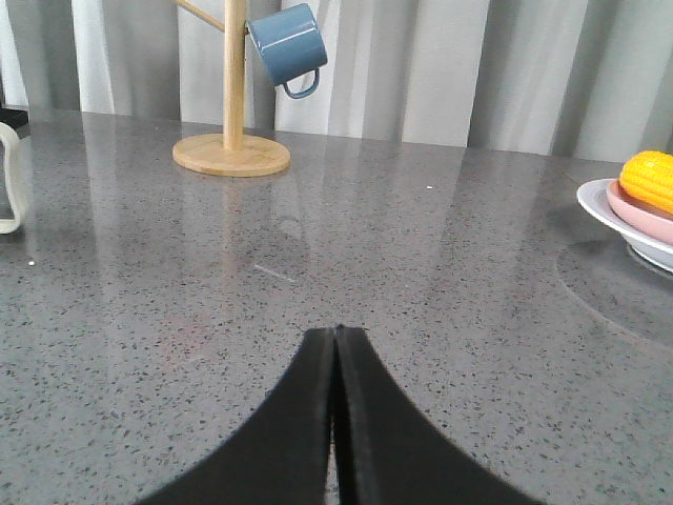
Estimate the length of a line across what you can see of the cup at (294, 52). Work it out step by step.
Actual size ≈ 6.5 cm
Edges: (264, 63), (323, 43)
Apparent size = √((323 - 264)² + (63 - 43)²) = 62 px
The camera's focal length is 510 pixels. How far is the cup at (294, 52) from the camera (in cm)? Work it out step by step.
Depth = focal length · actual size / apparent size = 510 · 6.5 / 62 = 53.5 cm
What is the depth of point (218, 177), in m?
0.532
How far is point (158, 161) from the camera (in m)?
0.557
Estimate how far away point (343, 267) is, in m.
0.384
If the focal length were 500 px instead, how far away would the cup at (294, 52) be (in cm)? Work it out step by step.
Depth = focal length · actual size / apparent size = 500 · 6.5 / 62 = 52.4 cm
